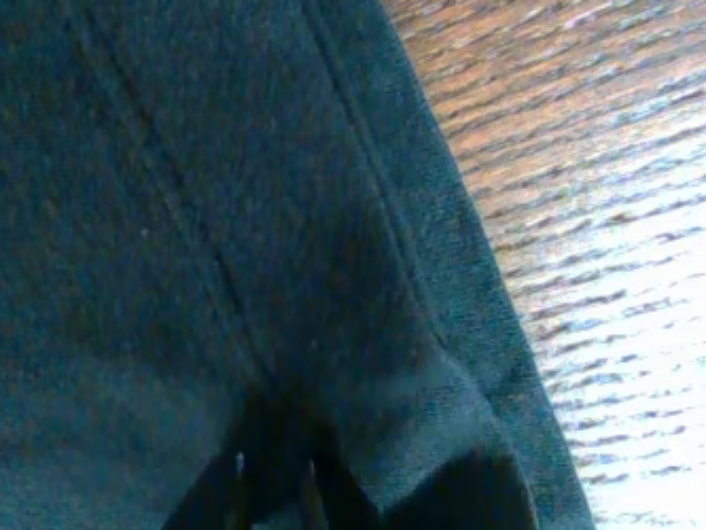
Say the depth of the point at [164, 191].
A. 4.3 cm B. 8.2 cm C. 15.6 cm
B.
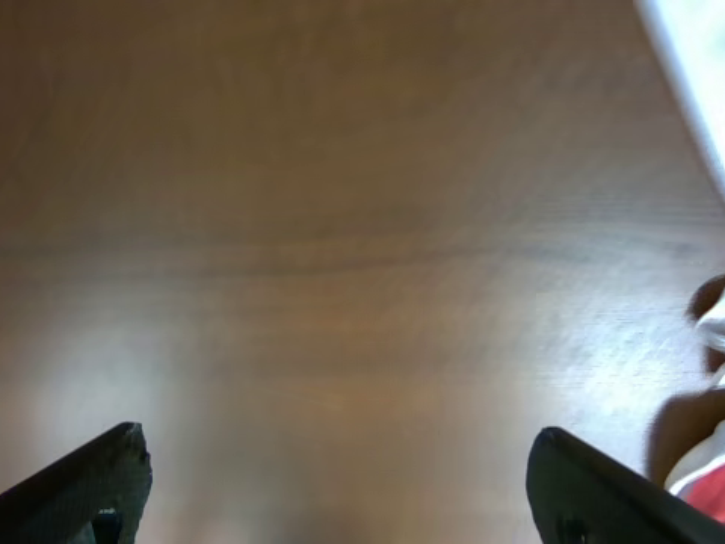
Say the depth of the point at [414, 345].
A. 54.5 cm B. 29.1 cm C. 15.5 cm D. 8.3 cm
B.
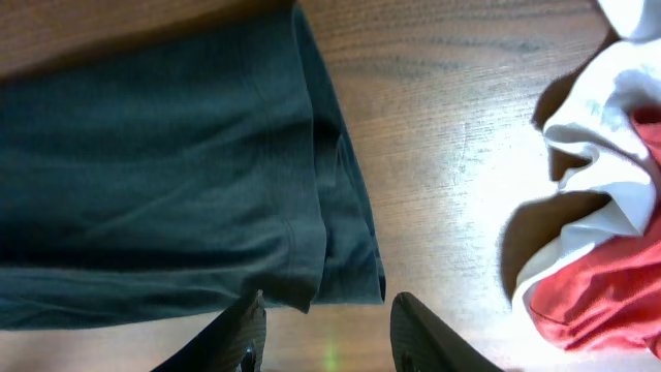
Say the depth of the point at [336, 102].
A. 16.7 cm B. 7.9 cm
A.
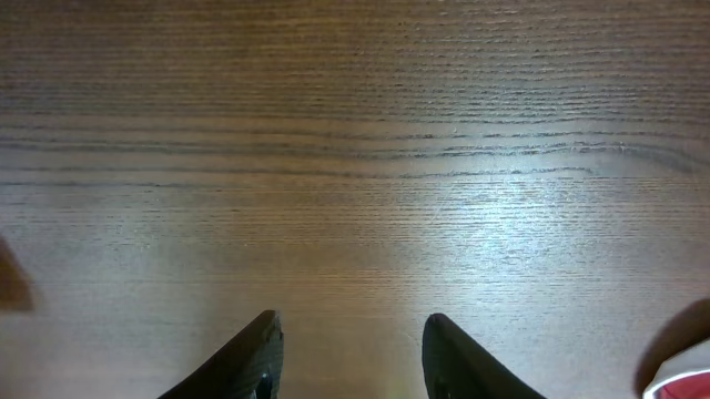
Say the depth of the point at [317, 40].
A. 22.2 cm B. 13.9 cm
B.
